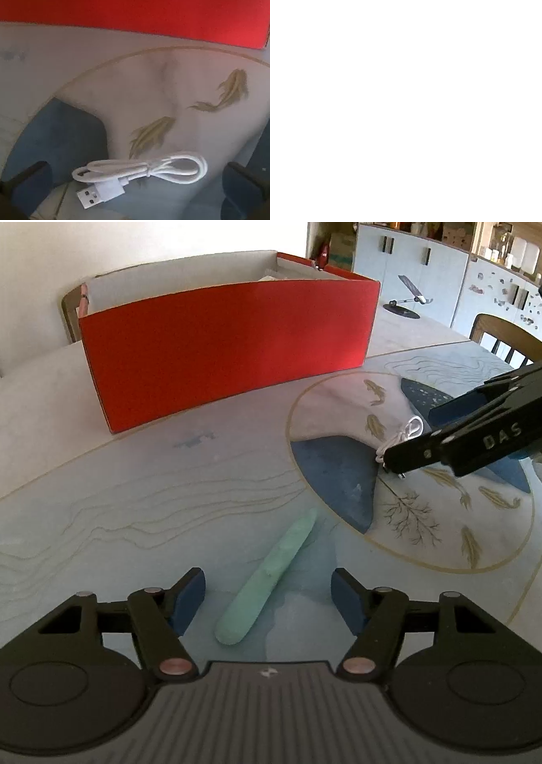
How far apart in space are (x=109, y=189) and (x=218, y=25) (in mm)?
144

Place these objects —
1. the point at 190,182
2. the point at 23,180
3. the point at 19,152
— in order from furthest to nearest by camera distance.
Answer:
the point at 19,152 > the point at 190,182 > the point at 23,180

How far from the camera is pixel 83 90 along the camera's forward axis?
0.221 meters

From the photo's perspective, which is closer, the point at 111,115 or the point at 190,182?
the point at 190,182

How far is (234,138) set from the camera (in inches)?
7.24

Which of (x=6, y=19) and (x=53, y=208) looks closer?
(x=53, y=208)

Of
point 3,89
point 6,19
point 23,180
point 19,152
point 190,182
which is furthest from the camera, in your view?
point 6,19

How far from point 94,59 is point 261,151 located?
14.6 cm

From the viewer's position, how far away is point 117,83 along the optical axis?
222 millimetres

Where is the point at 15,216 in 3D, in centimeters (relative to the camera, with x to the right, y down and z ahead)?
(-3.0, 2.7, 6.9)

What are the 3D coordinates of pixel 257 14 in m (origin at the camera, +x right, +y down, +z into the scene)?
(0.089, -0.068, 0.194)

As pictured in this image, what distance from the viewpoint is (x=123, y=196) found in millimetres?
171

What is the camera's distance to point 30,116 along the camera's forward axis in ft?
0.700

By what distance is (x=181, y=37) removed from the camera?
239 mm

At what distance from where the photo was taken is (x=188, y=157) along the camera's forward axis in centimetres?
17.2

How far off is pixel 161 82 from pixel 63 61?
0.086 meters

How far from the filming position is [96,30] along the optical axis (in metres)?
0.259

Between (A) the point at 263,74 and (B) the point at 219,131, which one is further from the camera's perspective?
(A) the point at 263,74

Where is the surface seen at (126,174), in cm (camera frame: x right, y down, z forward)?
(-0.5, 3.6, 16.4)

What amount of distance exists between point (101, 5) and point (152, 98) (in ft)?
0.296

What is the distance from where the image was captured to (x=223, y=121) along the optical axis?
0.630 ft

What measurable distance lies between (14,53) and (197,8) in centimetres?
16.7

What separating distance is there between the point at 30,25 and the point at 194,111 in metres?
0.185
